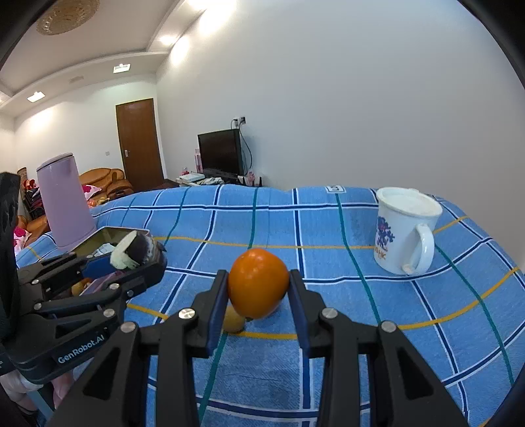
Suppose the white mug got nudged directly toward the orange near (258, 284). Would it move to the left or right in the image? left
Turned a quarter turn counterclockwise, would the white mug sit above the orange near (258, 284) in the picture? yes
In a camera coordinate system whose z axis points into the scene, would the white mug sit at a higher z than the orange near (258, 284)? yes
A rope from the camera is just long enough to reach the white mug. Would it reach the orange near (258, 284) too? yes
